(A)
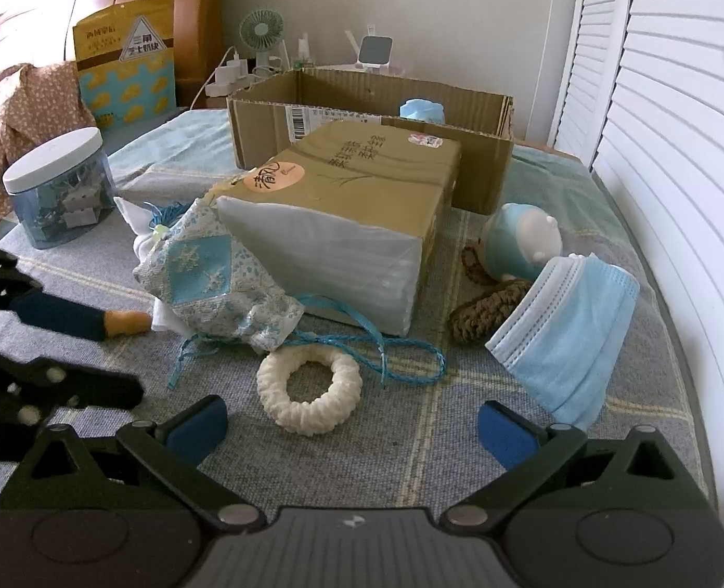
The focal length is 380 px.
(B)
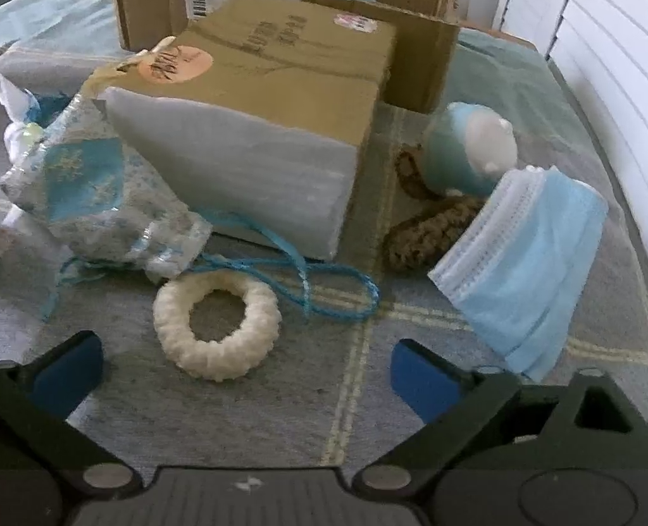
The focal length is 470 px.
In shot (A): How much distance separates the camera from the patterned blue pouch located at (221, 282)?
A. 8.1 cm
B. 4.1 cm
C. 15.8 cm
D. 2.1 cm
C
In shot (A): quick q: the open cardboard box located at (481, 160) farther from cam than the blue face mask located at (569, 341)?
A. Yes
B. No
A
